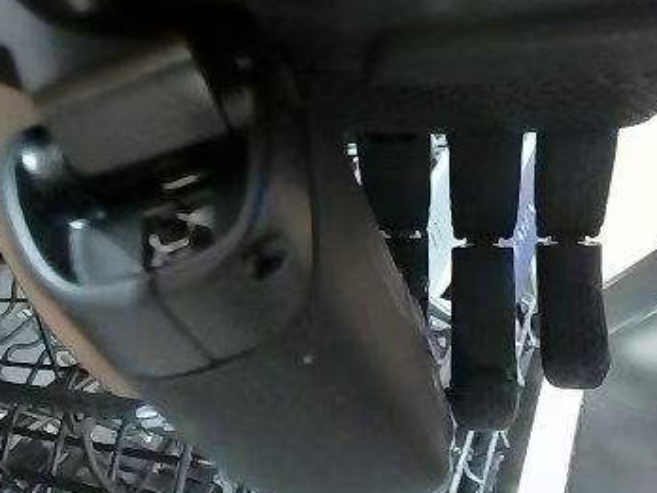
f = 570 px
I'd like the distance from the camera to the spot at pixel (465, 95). Maybe 6.5 centimeters.
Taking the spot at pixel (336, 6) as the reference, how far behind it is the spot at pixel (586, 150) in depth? Close to 7.1 centimeters.
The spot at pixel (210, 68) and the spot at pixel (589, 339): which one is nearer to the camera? The spot at pixel (210, 68) is closer.
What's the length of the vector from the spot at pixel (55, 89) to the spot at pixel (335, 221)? I'd say 2.5 centimeters.
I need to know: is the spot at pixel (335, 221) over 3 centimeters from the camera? Yes.
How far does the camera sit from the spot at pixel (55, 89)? 5.2 centimeters.
